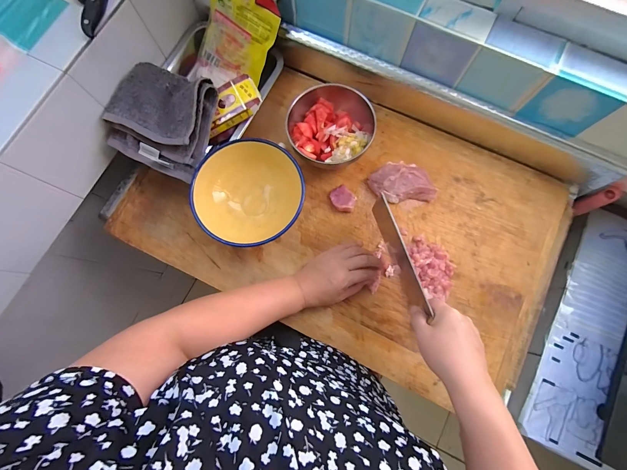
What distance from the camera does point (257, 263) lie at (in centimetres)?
51.3

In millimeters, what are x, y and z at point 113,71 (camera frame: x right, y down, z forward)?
(-315, -259, 467)

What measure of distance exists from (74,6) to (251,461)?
601 mm

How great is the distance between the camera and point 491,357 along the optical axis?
18.70 inches

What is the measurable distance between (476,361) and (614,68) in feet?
1.44

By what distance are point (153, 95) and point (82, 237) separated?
1.299 ft

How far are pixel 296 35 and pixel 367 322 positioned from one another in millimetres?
516

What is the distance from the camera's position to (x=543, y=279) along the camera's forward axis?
51.1cm

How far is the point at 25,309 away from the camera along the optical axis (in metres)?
0.62

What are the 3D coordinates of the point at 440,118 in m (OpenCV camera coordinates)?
(0.243, -0.223, 0.567)

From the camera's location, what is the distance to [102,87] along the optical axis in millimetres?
462

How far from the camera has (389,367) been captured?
1.564 feet

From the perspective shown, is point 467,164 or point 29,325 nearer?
point 467,164

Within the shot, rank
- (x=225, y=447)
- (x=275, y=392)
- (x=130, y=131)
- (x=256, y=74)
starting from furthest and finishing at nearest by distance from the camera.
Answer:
1. (x=256, y=74)
2. (x=130, y=131)
3. (x=275, y=392)
4. (x=225, y=447)

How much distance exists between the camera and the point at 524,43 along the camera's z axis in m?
0.41

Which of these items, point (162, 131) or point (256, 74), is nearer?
point (162, 131)

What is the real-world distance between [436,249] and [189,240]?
42.9cm

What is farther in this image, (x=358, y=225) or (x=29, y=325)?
(x=29, y=325)

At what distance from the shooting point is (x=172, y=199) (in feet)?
1.75

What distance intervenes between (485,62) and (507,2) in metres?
0.07

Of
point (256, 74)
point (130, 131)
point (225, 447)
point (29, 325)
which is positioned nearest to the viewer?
point (225, 447)

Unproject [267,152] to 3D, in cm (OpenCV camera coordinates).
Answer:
(-7.9, -14.1, 50.4)

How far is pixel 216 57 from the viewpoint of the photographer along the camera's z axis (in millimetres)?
531
